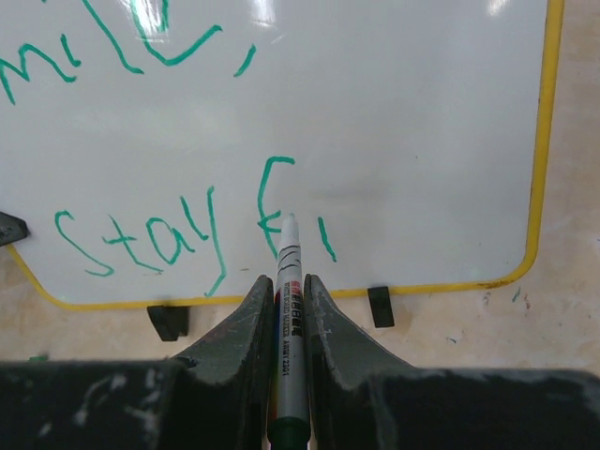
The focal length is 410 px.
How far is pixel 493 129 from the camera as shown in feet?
0.638

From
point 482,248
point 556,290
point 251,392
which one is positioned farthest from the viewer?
point 556,290

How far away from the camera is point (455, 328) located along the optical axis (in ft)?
0.873

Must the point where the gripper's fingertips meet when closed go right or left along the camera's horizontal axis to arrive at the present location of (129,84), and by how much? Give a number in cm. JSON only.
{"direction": "left", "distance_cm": 8.7}

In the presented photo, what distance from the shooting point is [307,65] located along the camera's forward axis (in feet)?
0.634

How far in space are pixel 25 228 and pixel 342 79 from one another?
23.9 centimetres

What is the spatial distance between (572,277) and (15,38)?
0.353 m

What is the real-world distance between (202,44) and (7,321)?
32.4 cm

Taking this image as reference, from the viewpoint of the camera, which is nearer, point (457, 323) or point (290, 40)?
point (290, 40)

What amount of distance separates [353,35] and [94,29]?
5.04 inches

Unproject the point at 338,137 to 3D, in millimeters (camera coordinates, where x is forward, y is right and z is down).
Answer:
(210, 20, -45)

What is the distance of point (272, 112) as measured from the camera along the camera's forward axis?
0.685 ft

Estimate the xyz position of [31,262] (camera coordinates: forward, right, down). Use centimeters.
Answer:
(29.9, -19.9, 2.7)

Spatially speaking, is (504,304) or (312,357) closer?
(312,357)

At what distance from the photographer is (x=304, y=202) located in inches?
9.24

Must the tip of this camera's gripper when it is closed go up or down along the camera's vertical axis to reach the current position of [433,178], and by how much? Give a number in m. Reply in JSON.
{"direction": "up", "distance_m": 0.046}

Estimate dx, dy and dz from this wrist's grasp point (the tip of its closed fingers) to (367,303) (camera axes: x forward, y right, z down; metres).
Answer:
(0.135, 0.050, 0.034)

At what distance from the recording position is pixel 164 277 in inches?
11.25

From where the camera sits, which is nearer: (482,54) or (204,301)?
(482,54)

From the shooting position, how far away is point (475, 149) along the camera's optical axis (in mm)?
201

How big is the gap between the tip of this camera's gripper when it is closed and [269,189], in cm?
9.6

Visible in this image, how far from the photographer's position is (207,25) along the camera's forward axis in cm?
19.1

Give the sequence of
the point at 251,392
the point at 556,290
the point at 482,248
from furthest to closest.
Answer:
the point at 556,290, the point at 482,248, the point at 251,392

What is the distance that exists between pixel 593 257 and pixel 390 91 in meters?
0.183

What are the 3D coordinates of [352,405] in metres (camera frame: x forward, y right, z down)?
(0.046, 0.006, 0.020)

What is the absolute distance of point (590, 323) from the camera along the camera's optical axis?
24.7cm

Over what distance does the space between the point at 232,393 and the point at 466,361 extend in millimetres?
248
